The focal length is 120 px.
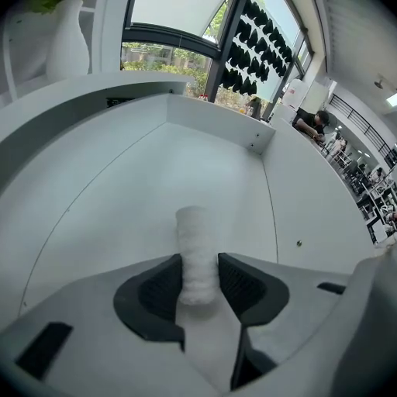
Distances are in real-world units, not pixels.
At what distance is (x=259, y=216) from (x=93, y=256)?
0.737 ft

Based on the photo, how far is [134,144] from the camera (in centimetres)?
20.6

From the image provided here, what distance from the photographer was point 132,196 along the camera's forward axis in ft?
0.468

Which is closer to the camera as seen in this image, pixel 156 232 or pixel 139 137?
pixel 156 232

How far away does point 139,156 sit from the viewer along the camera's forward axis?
0.620ft

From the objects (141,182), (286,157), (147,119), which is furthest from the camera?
(147,119)

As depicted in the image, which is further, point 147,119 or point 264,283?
point 147,119

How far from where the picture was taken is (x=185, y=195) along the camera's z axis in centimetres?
16.4

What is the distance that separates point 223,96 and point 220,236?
178.9 cm

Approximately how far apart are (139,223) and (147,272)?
6.9 centimetres

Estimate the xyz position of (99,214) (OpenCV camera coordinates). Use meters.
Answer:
(-0.120, 0.020, 0.117)

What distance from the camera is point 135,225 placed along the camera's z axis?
12.3cm

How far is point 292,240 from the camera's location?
0.121 meters

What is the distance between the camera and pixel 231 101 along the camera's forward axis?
1.326 m

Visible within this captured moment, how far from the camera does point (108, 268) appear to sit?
0.090m

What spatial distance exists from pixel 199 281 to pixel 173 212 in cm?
8.4

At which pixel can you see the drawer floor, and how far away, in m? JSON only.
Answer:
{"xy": [135, 193], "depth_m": 0.146}

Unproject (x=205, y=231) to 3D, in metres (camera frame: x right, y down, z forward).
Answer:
(0.006, 0.032, 0.112)
